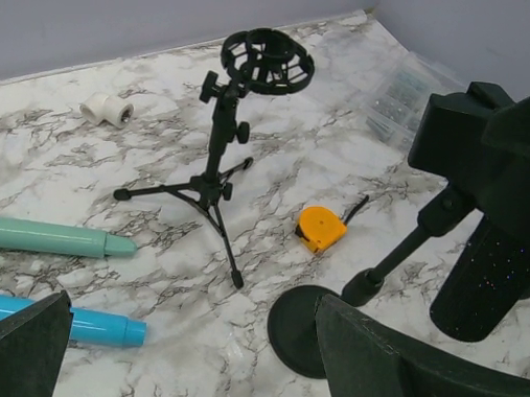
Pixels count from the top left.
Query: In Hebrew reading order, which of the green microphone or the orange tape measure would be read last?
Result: the green microphone
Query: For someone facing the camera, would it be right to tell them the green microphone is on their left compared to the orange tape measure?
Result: no
